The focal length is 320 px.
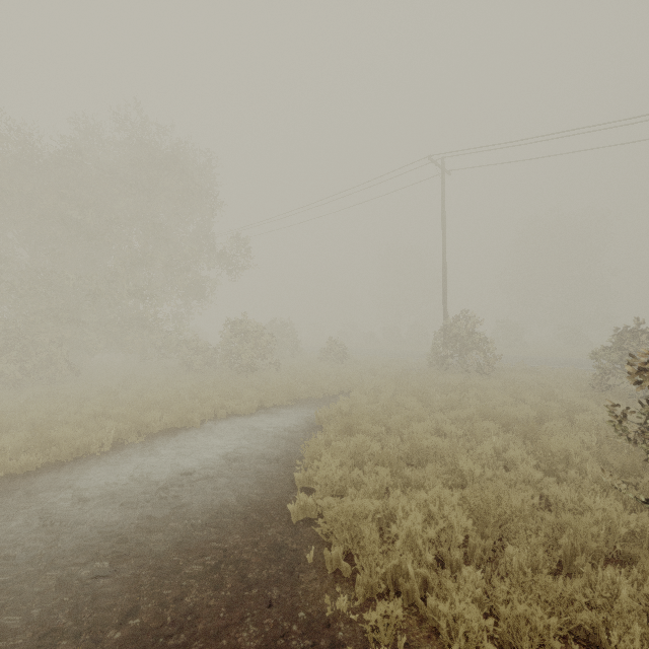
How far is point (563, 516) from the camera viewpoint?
14.0 feet

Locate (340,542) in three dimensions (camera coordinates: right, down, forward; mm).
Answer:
(213, 2954, 4406)

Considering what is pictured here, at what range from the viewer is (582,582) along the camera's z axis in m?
3.42

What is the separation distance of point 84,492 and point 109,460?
4.69ft

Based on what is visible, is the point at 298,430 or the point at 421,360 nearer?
the point at 298,430

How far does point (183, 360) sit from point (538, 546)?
18.0 m

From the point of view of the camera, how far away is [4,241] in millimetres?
16625

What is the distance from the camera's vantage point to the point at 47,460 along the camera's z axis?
7.43 metres

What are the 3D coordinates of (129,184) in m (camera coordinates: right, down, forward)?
(-10.24, -7.36, 17.02)

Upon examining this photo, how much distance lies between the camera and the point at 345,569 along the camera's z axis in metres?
4.00

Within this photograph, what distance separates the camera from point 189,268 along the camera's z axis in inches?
762

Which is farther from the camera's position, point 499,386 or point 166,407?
point 499,386

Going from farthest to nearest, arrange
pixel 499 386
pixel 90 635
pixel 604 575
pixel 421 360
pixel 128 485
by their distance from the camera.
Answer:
pixel 421 360 > pixel 499 386 > pixel 128 485 > pixel 604 575 > pixel 90 635

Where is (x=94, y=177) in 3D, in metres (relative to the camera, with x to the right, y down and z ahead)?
(-11.86, -7.56, 16.75)

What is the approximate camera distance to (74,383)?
49.5 ft

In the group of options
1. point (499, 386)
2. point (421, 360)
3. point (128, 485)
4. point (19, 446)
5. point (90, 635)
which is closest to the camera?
point (90, 635)

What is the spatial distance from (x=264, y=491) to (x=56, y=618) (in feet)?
10.3

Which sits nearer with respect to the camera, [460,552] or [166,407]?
[460,552]

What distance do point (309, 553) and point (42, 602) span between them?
310 centimetres

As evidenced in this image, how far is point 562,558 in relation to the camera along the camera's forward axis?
13.2 feet

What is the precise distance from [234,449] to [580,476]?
24.2ft
